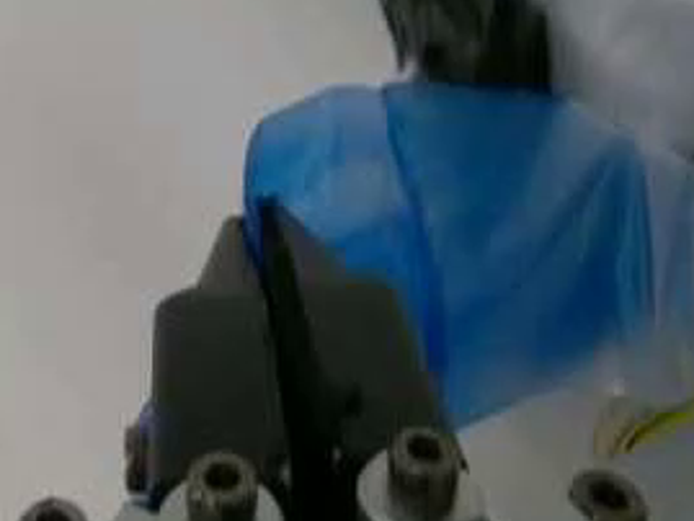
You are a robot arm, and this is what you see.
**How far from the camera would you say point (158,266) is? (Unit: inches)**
21.5 inches

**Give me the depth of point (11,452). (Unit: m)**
0.662 meters

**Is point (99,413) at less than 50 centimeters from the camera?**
no

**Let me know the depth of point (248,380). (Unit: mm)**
104 millimeters

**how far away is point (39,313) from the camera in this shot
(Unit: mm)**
591 millimeters

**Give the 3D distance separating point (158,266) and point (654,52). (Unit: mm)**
308 millimeters

